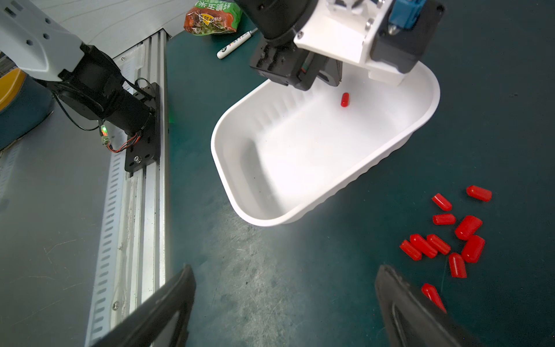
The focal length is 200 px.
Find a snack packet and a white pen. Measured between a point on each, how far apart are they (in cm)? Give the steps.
Snack packet: pixel (214, 16), depth ≈ 43.6 cm
White pen: pixel (222, 53), depth ≈ 42.9 cm
Gap across the image ≈ 8.5 cm
Depth gap = 43.6 − 42.9 = 0.7 cm
Straight-line distance = √(gap across the image² + depth gap²) = √(8.5² + 0.7²) = 8.5 cm
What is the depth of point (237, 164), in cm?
29.9
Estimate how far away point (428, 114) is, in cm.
19.0
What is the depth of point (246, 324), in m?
0.224
